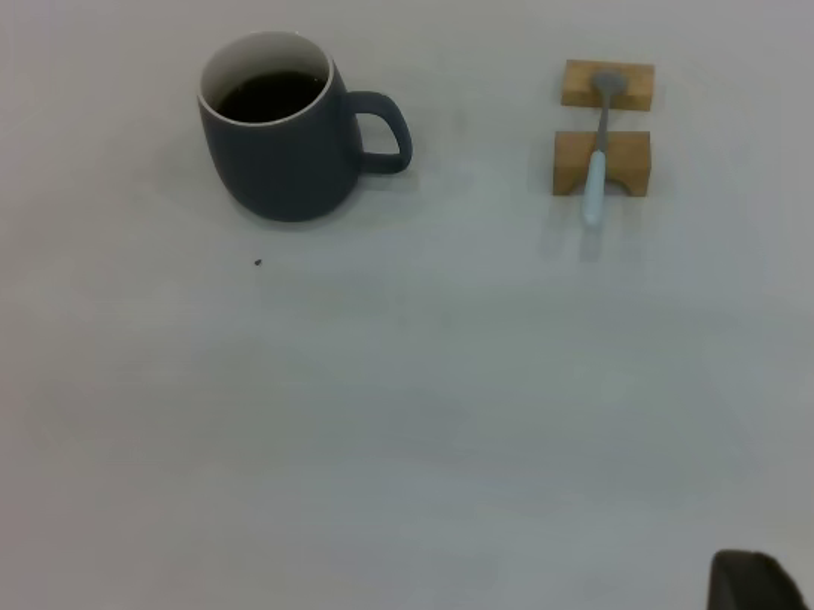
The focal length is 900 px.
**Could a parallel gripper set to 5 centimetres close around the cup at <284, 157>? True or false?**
false

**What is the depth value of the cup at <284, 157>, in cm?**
53.1

